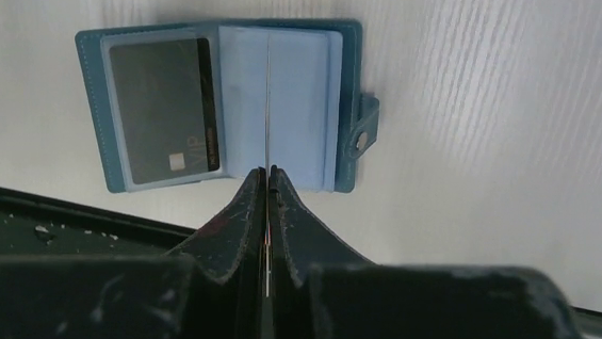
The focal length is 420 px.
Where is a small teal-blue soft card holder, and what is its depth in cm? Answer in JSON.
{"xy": [185, 95], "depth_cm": 24.4}
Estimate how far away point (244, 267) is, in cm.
6.6
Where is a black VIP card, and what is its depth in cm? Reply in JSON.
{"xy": [164, 78], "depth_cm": 23.7}
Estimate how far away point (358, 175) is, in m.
0.260
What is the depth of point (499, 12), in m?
0.210
